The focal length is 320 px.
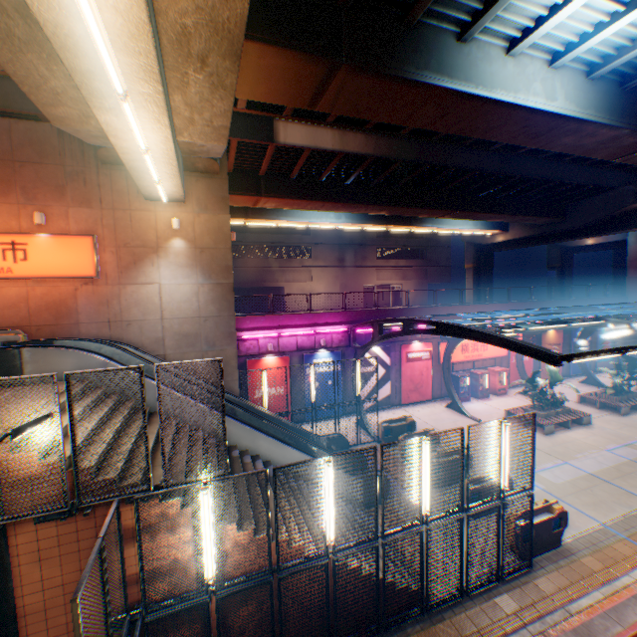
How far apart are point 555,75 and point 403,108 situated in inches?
198

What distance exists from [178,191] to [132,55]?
23.6 ft

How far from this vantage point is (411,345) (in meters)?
22.9

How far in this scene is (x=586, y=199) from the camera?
981 inches

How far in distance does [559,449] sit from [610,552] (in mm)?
7183

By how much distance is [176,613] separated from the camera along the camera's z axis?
645 centimetres

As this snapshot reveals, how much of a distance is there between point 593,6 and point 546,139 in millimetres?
4267

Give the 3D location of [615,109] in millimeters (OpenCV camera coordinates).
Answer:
(10217, -7171, 10953)

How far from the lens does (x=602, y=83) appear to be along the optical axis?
34.9 ft

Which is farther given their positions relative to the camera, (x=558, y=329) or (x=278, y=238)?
(x=278, y=238)

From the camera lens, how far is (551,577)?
929 centimetres

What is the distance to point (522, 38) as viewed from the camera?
877 centimetres

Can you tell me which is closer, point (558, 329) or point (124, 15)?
point (124, 15)

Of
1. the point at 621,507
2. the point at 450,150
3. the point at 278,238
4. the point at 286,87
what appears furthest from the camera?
the point at 278,238

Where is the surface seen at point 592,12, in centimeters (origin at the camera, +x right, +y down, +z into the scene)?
(700, -782, 813)

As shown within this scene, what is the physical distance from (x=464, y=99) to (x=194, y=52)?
7343mm

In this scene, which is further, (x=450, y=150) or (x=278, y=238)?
(x=278, y=238)

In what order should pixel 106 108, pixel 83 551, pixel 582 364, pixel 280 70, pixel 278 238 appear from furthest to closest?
pixel 278 238, pixel 582 364, pixel 280 70, pixel 106 108, pixel 83 551

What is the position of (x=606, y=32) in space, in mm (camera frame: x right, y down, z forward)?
(7619, -7567, 8422)

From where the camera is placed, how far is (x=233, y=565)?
6.50m

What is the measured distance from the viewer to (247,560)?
6.60 meters

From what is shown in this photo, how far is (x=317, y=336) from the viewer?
20.5 m

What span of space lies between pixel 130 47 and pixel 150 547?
28.9 feet
